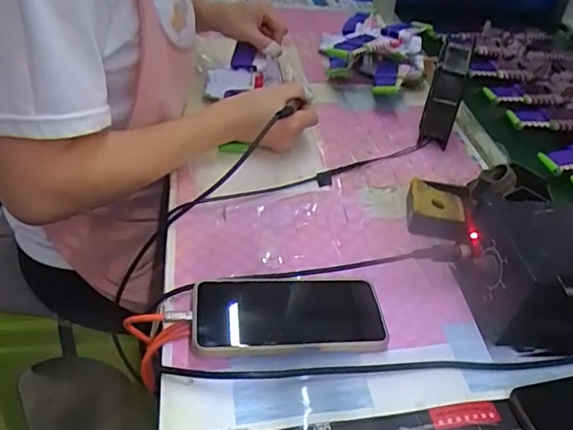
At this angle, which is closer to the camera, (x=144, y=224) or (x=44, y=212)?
(x=44, y=212)

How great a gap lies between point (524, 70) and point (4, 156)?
2.537ft

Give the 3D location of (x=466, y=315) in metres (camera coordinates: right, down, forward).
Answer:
(0.166, 0.093, 0.475)

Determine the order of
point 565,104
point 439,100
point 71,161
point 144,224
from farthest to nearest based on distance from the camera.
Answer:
1. point 565,104
2. point 144,224
3. point 439,100
4. point 71,161

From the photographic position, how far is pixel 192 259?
0.515m

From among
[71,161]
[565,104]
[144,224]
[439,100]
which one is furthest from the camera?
[565,104]

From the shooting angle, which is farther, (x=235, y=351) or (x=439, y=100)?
(x=439, y=100)

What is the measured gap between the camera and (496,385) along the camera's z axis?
16.79 inches

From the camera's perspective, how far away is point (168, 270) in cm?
51.8

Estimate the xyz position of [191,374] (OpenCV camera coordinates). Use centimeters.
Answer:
(-7.3, 12.5, 41.7)

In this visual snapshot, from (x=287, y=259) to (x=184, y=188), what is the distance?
0.145 metres

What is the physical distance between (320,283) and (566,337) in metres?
0.225

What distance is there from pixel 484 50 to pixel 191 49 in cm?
52.8

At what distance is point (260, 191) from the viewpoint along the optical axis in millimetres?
590

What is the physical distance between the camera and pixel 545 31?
3.438 feet

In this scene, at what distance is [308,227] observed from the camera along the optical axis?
1.841ft

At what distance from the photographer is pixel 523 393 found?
0.419 metres

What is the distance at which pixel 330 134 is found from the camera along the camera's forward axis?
27.61 inches

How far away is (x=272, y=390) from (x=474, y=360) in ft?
0.576

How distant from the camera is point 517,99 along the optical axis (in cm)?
78.1

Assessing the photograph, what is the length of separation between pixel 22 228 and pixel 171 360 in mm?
340

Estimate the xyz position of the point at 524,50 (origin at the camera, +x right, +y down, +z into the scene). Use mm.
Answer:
(434, -300, 934)

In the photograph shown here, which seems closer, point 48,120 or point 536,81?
point 48,120
